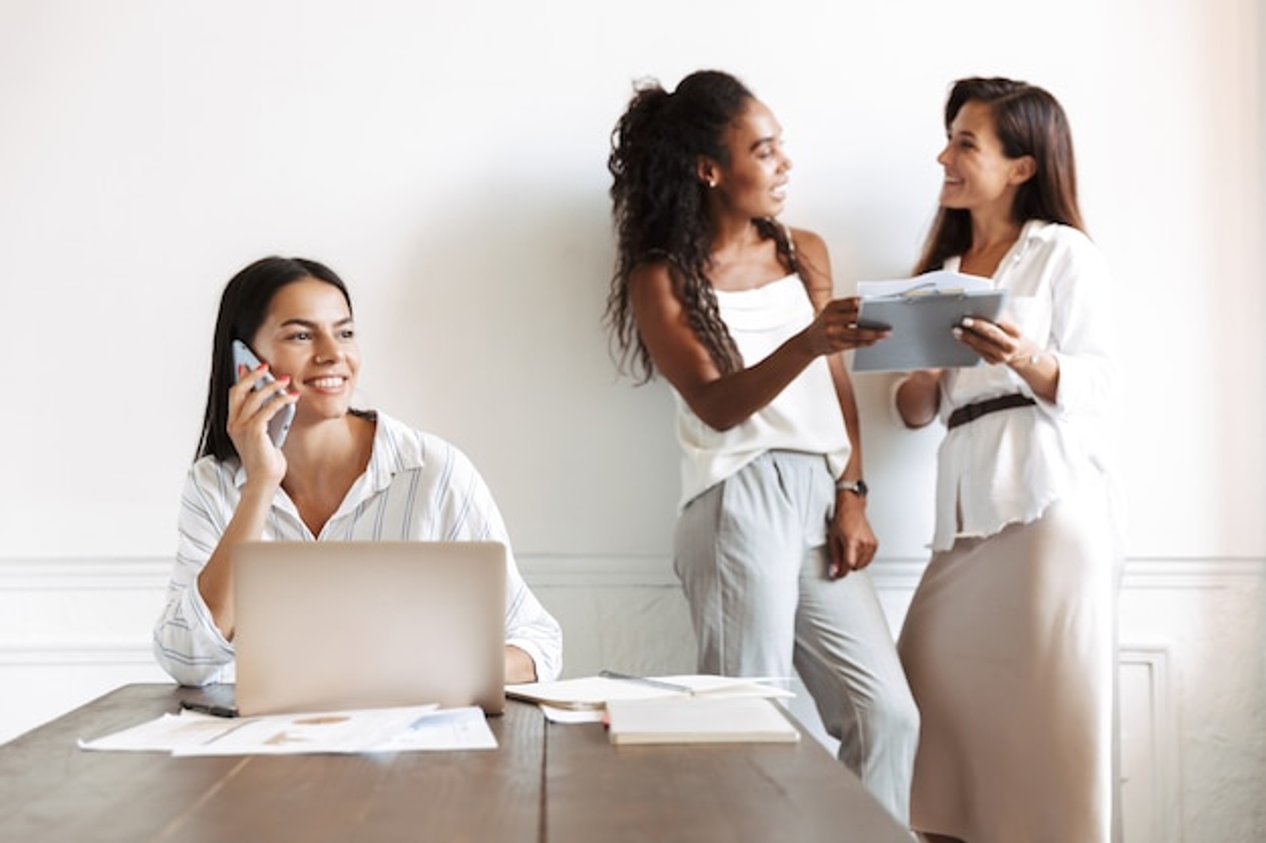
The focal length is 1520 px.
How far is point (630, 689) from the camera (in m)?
1.92
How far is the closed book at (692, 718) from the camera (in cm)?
166.1
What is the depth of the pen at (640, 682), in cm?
193.4
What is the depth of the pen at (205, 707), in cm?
183.9
